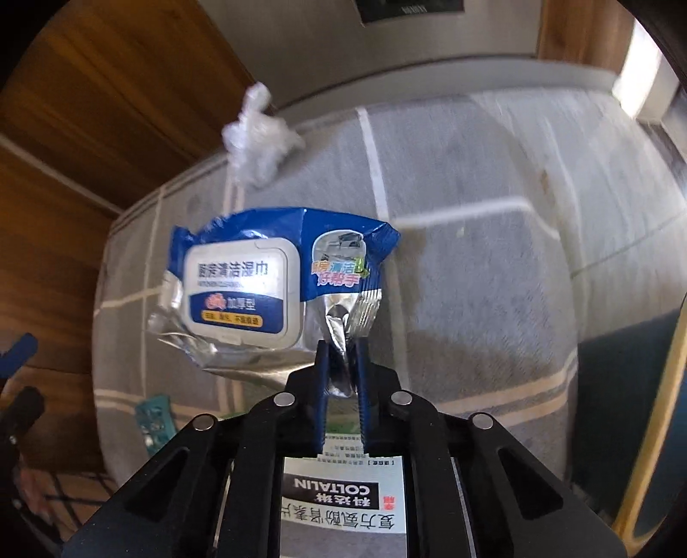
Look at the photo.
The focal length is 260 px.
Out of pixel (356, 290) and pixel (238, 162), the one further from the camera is pixel (238, 162).
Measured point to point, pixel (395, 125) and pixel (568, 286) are 16.7 cm apart.
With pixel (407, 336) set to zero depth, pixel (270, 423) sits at -7.5 cm.
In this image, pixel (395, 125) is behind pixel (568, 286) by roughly 5.3 cm.
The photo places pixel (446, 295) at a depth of 13.9 cm.
